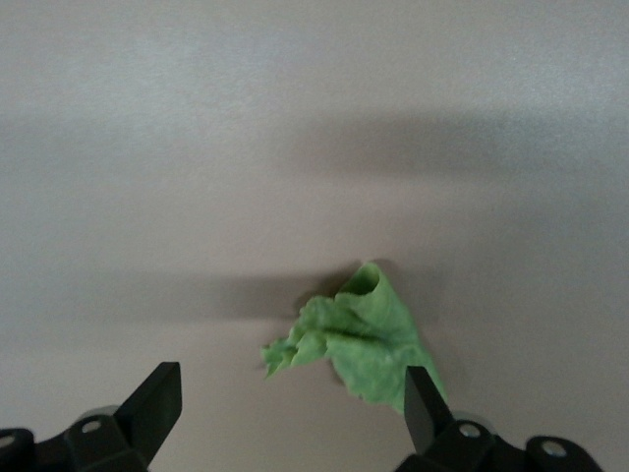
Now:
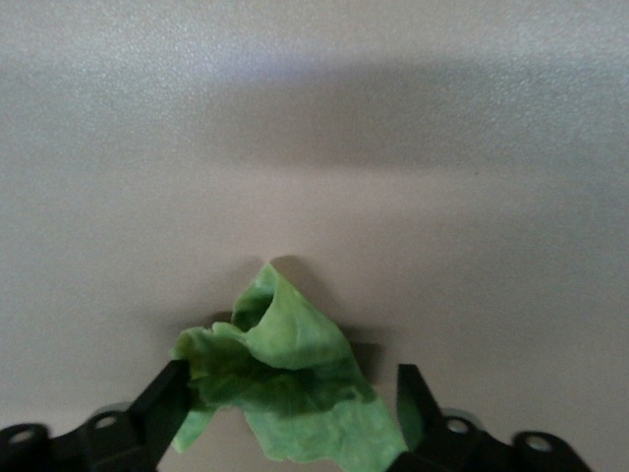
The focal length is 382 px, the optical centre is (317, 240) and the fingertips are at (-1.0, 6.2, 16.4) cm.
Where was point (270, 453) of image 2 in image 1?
[352, 389]
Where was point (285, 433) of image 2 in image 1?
[365, 375]
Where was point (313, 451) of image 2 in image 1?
[378, 394]
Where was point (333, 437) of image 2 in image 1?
[395, 383]
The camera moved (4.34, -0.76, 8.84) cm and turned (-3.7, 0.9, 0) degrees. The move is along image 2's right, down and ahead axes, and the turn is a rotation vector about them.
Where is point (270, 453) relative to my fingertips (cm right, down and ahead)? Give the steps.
In image 1: (352, 389)
Lens distortion: small
With the camera's turn undone = (352, 389) rotated by (3.7, -0.9, 0) degrees = (345, 361)
Parallax in y = 361 - 453 = -92 px
Pixels from centre = 361 - 240 = 121 px
Depth = (focal length * move down - pixels from centre * move ahead) / parallax = (382 * (-0.76) - 121 * 8.84) / (-92) = (-290.32 - 1069.64) / (-92) = -1359.96 / (-92) = 14.8 cm
Right of the camera = (x - centre x) * depth / focal length = (270 - 317) * 14.8 / 382 = -1.8 cm
Down from the camera = (y - centre y) * depth / focal length = (453 - 240) * 14.8 / 382 = 8.3 cm
Offset = (right, down, depth) - fingertips = (-1.8, 8.3, 14.8) - (-1.0, 6.2, 16.4) = (-0.8, 2.1, -1.6) cm
Would the fingertips close on that exact spot? no
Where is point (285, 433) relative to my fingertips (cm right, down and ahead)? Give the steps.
In image 1: (365, 375)
Lens distortion: small
With the camera's turn undone = (365, 375) rotated by (3.7, -0.9, 0) degrees = (358, 348)
Parallax in y = 348 - 433 = -85 px
Pixels from centre = 348 - 240 = 108 px
Depth = (focal length * move down - pixels from centre * move ahead) / parallax = (382 * (-0.76) - 108 * 8.84) / (-85) = (-290.32 - 954.72) / (-85) = -1245.04 / (-85) = 14.6 cm
Right of the camera = (x - centre x) * depth / focal length = (285 - 317) * 14.6 / 382 = -1.2 cm
Down from the camera = (y - centre y) * depth / focal length = (433 - 240) * 14.6 / 382 = 7.4 cm
Offset = (right, down, depth) - fingertips = (-1.2, 7.4, 14.6) - (-1.0, 6.2, 16.4) = (-0.2, 1.2, -1.8) cm
Would the fingertips close on that exact spot? maybe
